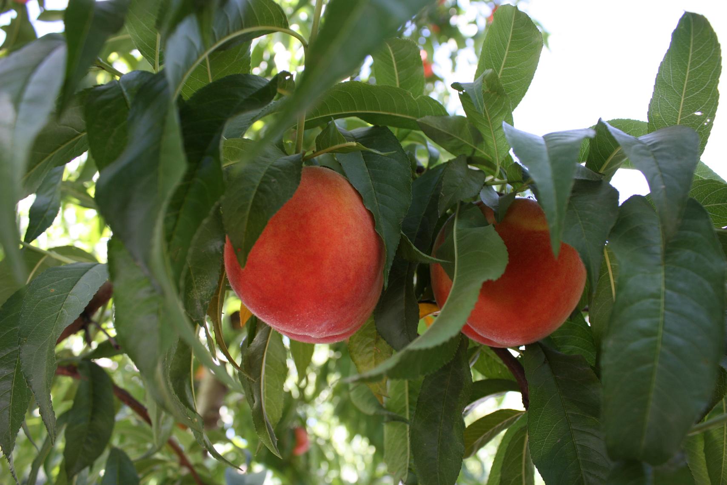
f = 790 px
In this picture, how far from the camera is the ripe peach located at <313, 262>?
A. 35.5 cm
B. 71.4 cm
A. 35.5 cm
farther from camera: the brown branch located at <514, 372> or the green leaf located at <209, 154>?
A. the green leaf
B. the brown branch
B. the brown branch
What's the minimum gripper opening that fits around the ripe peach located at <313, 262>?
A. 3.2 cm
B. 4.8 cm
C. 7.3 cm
C. 7.3 cm
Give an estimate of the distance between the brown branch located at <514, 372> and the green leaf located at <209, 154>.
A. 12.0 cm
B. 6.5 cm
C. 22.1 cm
C. 22.1 cm
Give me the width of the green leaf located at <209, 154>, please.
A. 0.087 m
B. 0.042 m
B. 0.042 m
